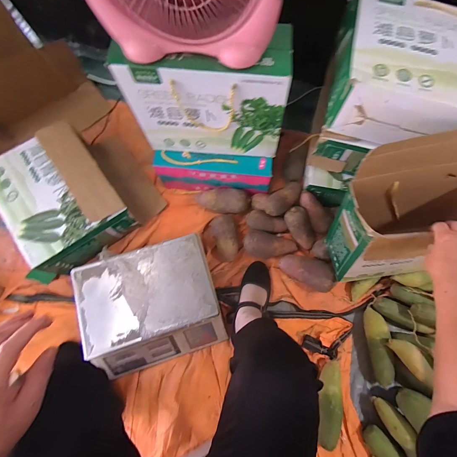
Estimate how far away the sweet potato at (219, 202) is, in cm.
80.0
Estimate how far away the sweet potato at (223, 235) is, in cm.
78.6
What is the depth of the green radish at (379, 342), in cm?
71.3
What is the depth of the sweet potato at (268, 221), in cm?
79.0
